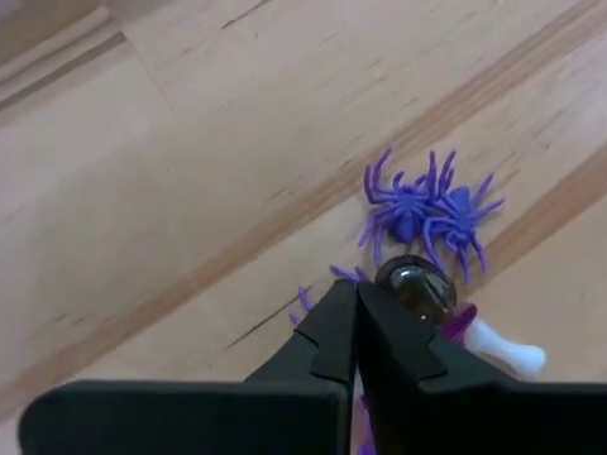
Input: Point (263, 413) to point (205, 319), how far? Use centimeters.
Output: Measured in 3D, the distance from point (263, 413) to point (205, 319) is 7.7 cm.
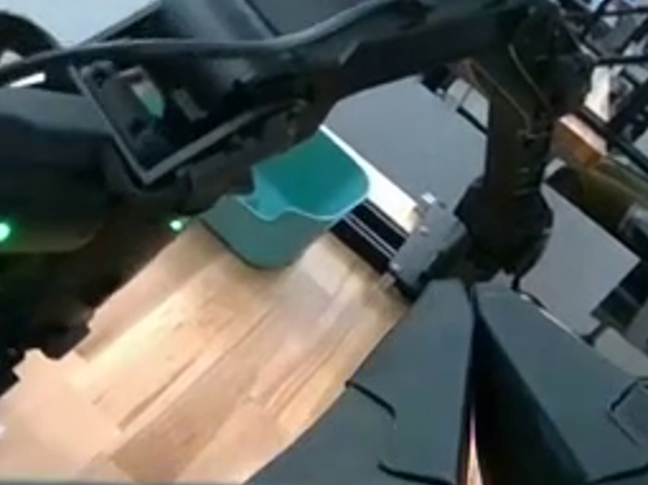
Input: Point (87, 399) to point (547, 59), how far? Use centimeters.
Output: Measured in 3D, the distance from point (87, 399) to point (547, 59) is 34.5 cm.
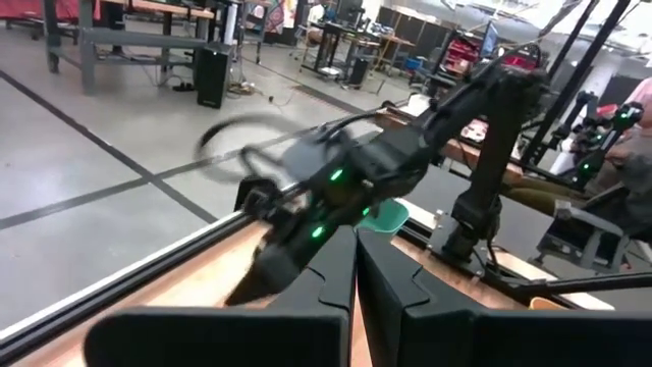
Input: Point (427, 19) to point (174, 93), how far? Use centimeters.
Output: Measured in 3D, the distance from point (427, 19) to point (174, 93) is 374.7 cm.
